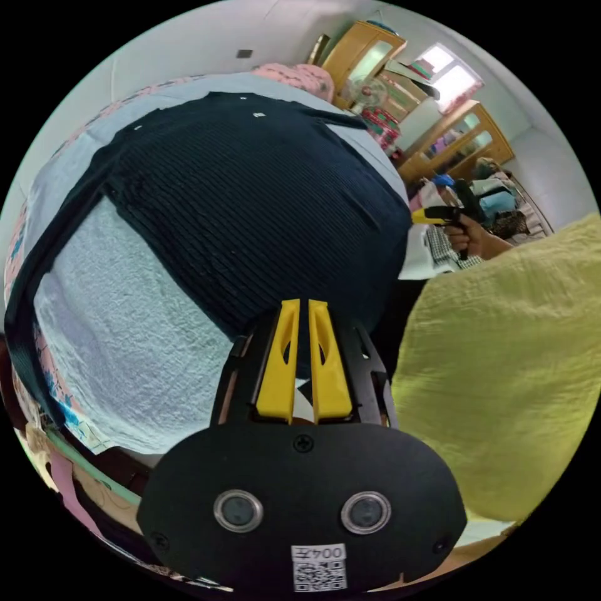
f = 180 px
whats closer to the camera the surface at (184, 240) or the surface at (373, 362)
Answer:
surface at (373, 362)
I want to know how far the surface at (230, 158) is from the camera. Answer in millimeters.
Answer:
225
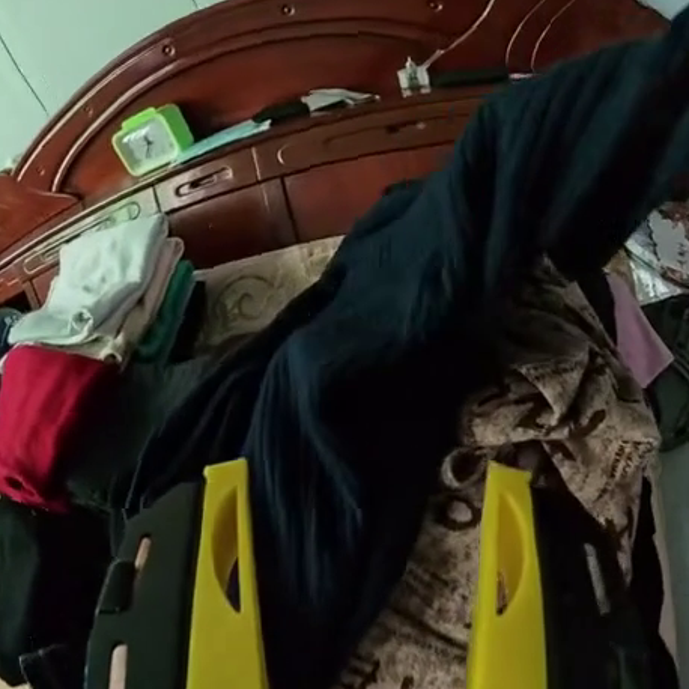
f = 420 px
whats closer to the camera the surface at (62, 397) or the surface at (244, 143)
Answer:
surface at (62, 397)
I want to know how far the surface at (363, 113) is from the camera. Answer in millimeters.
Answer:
1127
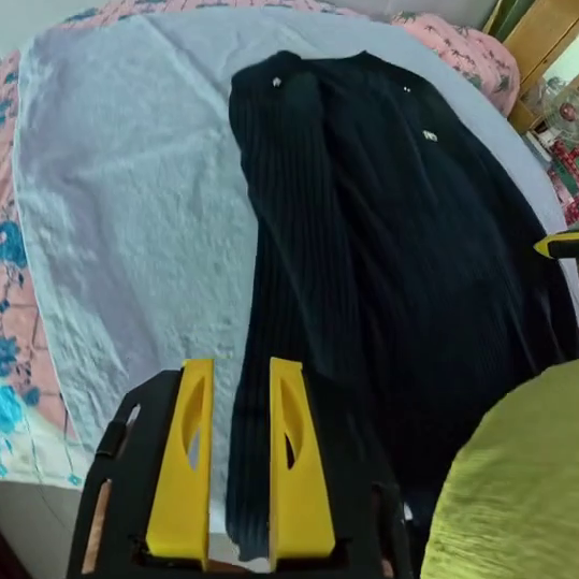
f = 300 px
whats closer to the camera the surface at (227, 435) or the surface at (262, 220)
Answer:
surface at (227, 435)
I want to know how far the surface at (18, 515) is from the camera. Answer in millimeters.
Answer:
636
